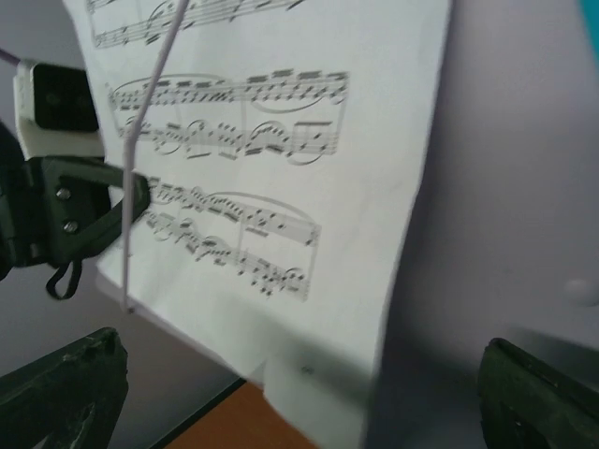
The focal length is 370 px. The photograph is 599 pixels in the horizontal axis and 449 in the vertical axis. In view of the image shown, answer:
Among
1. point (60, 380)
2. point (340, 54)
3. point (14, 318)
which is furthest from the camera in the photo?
point (14, 318)

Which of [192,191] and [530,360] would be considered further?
[192,191]

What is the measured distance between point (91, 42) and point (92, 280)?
23.15 inches

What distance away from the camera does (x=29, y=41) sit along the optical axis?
1.941ft

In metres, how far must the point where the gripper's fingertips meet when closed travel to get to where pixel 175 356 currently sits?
0.794

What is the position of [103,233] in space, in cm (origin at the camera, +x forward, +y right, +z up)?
(21.3, -11.4, -0.6)

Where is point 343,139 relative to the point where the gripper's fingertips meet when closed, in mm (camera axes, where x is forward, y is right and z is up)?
(26, 13, 60)

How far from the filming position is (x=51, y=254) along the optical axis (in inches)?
9.05

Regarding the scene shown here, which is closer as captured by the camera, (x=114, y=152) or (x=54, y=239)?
(x=114, y=152)

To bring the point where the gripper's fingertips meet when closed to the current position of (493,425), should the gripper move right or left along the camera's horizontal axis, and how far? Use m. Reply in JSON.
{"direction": "right", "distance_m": 0.046}

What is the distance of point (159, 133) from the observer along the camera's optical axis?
0.559 feet

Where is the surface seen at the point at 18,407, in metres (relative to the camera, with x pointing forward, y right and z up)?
(0.061, -0.047, -0.031)

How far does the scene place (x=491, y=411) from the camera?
87 millimetres

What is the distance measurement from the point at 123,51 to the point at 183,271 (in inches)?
4.34

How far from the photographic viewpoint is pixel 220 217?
0.163m

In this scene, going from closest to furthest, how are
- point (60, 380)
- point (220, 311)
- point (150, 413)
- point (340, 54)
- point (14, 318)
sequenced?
point (60, 380)
point (340, 54)
point (220, 311)
point (14, 318)
point (150, 413)

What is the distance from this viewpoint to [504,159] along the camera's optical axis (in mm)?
97

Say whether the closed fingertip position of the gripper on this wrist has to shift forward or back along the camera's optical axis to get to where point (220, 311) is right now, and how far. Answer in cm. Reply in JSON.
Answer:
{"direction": "forward", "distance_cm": 6.9}

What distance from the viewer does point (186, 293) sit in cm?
17.0

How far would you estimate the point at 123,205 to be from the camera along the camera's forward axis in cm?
19.9

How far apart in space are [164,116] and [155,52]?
2.9 centimetres

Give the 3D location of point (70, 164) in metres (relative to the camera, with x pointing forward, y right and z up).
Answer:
(0.213, -0.134, 0.034)

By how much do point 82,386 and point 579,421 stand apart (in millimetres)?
94

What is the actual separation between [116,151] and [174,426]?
0.813m

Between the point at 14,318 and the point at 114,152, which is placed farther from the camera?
the point at 14,318

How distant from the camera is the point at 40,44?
60.0 centimetres

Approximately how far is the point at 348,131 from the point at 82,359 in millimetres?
96
